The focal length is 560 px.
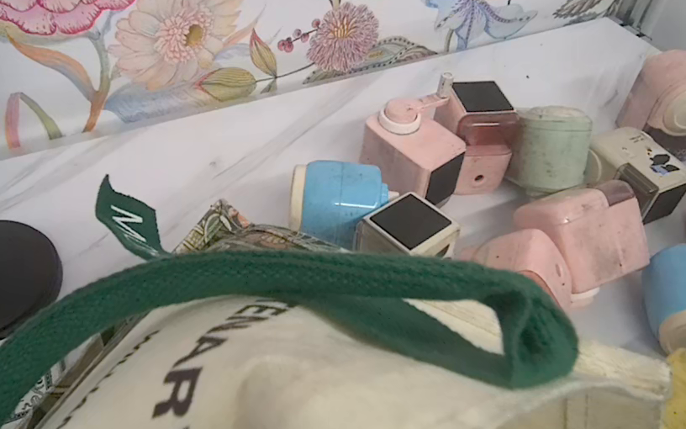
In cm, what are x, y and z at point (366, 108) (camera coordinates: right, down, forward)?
(2.2, -10.4, 59.7)

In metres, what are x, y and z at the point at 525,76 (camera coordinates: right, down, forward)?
(0.208, -0.151, 0.679)

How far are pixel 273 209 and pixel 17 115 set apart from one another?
26.3 cm

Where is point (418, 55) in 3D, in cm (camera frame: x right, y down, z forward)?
(9.0, -18.7, 71.4)

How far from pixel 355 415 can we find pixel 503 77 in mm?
633

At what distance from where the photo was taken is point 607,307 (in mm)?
459

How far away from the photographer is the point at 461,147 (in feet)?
1.547

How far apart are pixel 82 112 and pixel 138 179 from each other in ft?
0.362

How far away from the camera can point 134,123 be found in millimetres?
575

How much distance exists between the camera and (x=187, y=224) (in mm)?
463

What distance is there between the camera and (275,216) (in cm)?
48.1

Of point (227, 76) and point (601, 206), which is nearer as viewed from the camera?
point (601, 206)

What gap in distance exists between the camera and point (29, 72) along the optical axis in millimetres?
492

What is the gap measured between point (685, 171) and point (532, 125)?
0.145 meters

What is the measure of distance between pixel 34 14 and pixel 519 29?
0.590m

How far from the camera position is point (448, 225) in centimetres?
37.7

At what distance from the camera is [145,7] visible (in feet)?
1.667

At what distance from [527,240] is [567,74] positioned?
1.223 ft

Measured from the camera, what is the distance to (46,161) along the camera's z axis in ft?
1.619

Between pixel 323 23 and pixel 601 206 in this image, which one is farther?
pixel 323 23
